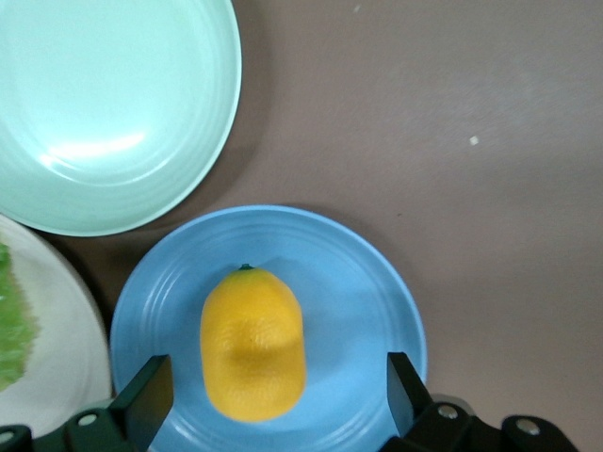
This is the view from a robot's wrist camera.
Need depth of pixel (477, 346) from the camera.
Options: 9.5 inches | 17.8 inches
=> 9.5 inches
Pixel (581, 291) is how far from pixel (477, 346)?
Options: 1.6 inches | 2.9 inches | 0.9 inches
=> 2.9 inches
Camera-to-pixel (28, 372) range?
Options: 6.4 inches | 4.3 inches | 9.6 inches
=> 9.6 inches
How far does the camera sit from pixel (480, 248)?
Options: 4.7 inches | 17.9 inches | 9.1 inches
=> 9.1 inches
